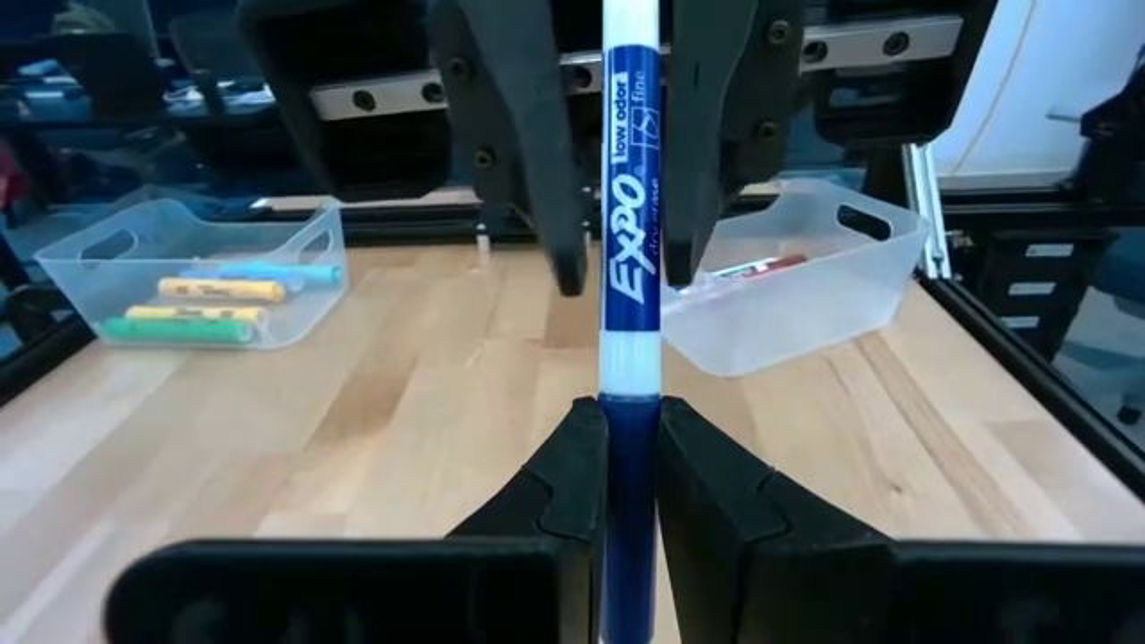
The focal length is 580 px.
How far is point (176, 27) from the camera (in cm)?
263.7
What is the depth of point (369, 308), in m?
0.522
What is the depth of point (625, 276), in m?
0.103
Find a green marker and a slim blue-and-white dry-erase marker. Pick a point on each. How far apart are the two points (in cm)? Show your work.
Green marker: at (181, 331), depth ≈ 46.9 cm
Slim blue-and-white dry-erase marker: at (630, 151), depth ≈ 10.5 cm
Gap in the image plane ≈ 33.5 cm
Depth gap = 46.9 - 10.5 = 36.4 cm
Distance = sqrt(gap in the image plane^2 + depth gap^2) = sqrt(33.5^2 + 36.4^2) = 49.5 cm
